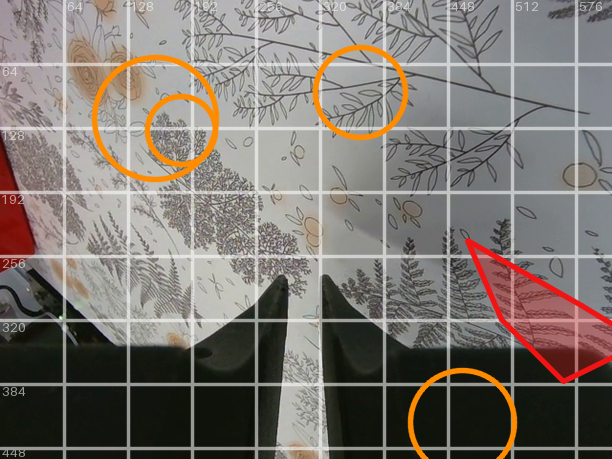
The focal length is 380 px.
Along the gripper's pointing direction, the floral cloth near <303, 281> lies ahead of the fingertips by 3.2 cm.
